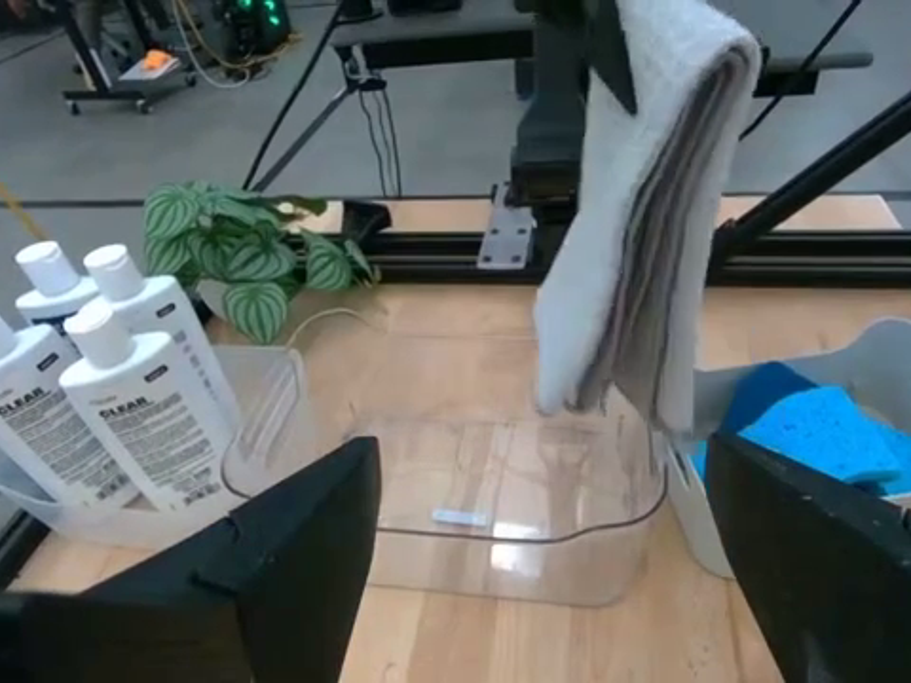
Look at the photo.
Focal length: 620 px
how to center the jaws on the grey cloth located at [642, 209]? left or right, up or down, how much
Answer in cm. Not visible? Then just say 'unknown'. right 5.2; up 2.4
